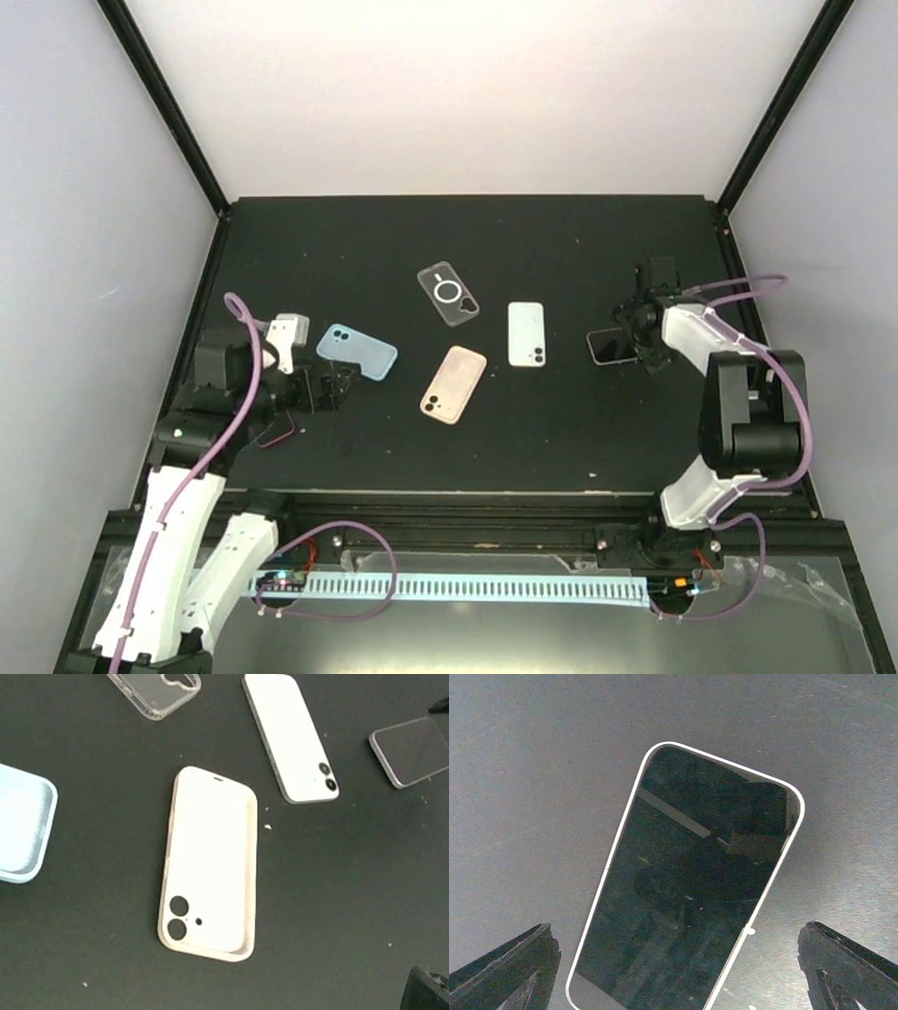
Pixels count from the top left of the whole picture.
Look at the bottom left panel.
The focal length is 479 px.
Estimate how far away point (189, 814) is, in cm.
38.3
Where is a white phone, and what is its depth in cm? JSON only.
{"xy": [289, 735], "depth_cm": 47.3}
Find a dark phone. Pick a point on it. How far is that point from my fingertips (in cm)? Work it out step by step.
Where the fingertips would meet: pixel (183, 998), depth: about 9.6 cm
Dark phone: pixel (412, 751), depth: about 57.3 cm
Ahead = object depth - fingertip depth = 57.3 - 9.6 = 47.7 cm
Right of the fingertips: about 28.0 cm
Down from the fingertips: about -13.4 cm
Total distance = sqrt(ahead^2 + right^2 + down^2) = sqrt(47.7^2 + 28.0^2 + (-13.4)^2) = 56.9 cm
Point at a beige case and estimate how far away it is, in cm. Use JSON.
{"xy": [210, 862], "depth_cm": 37.5}
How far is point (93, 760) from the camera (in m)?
0.366
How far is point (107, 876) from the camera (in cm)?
33.5
